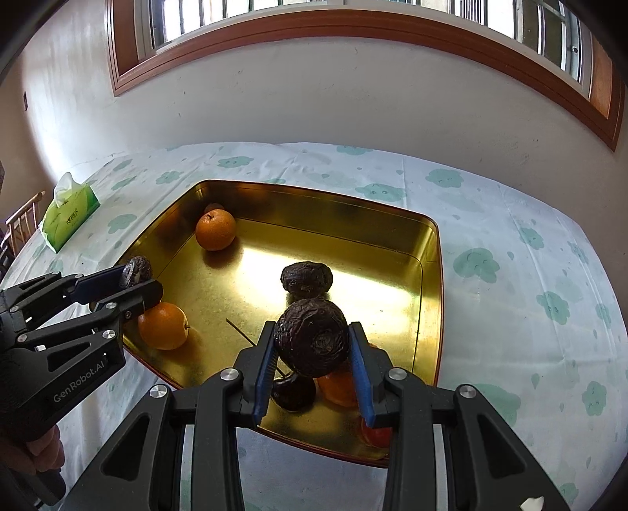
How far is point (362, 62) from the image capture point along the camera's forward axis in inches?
13.55

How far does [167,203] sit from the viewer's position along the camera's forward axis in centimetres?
29.6

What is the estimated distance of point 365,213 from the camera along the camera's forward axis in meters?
0.20

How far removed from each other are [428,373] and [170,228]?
243 millimetres

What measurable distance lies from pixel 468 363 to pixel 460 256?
115 millimetres

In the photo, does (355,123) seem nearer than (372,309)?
No

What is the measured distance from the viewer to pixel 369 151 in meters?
0.36

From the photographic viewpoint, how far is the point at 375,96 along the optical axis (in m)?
0.39

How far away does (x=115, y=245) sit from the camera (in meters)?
0.24

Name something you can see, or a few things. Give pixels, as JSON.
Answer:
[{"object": "small red fruit", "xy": [375, 434]}, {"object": "wooden chair", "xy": [22, 220]}]

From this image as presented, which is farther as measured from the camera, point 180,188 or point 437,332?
point 180,188

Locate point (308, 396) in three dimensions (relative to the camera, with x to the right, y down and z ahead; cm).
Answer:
(-0.2, 7.5, 12.6)

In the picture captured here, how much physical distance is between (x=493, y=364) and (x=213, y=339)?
219 millimetres

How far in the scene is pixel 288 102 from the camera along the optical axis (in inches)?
17.65

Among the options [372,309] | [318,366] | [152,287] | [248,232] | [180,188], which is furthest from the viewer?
[180,188]

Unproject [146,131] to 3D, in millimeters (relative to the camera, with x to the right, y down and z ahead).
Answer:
(-570, -463, 583)

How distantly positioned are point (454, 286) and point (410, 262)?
0.05 metres

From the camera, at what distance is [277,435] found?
0.09m
